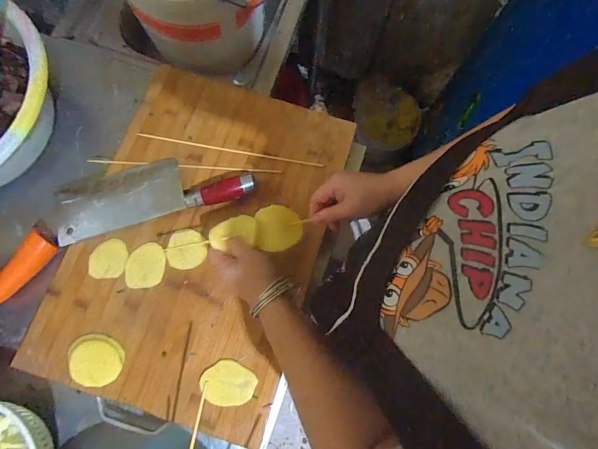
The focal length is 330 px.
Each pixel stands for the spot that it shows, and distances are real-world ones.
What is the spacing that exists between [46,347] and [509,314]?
0.56 metres

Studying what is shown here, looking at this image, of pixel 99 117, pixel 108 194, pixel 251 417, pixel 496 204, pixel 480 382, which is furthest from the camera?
pixel 99 117

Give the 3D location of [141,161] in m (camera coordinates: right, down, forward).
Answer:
(-0.253, -0.101, 0.527)

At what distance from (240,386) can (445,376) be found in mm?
358

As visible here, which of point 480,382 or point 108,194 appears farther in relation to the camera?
point 108,194

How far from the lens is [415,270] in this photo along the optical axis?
21.3 cm

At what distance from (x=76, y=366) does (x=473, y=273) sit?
19.69 inches

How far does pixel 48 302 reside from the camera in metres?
0.48

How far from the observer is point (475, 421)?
0.489ft

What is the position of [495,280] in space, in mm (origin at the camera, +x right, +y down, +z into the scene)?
(107, 30, 179)

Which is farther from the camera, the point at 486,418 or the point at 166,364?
the point at 166,364

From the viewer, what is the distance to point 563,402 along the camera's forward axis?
0.13m

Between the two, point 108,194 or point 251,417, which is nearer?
point 251,417

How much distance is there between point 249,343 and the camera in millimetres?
474

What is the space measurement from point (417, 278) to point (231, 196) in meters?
0.35

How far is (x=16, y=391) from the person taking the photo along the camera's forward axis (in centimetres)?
47.7

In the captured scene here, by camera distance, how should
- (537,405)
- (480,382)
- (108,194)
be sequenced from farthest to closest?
(108,194) → (480,382) → (537,405)

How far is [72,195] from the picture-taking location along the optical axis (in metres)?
0.51

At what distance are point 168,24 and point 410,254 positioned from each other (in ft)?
2.18

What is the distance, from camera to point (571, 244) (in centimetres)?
16.1

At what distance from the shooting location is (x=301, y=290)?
0.39 meters

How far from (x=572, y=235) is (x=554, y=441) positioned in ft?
0.31

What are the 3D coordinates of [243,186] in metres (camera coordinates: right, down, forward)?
(-0.083, -0.057, 0.492)
